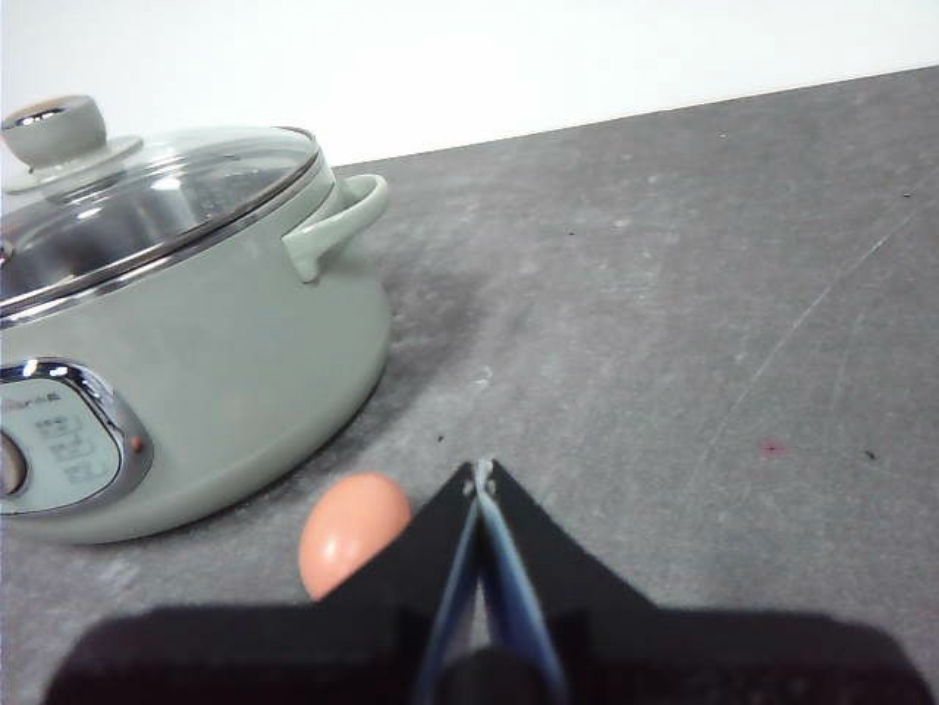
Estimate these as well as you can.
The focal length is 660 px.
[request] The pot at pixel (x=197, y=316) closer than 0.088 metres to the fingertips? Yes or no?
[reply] no
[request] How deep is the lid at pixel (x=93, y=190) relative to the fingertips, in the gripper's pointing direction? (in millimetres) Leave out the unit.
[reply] 221
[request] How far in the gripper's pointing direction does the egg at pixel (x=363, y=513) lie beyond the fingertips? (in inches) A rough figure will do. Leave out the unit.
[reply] 4
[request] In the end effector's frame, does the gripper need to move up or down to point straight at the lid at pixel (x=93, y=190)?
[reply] up
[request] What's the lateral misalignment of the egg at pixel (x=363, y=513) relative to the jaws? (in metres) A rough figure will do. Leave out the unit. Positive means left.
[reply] 0.05
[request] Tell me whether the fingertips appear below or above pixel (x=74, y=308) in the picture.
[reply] below
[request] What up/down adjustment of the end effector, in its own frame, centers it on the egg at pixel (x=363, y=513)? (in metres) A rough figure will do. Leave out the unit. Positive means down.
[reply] 0.08
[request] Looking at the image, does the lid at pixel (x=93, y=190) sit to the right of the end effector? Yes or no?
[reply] no
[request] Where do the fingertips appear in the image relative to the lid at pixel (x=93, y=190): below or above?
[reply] below
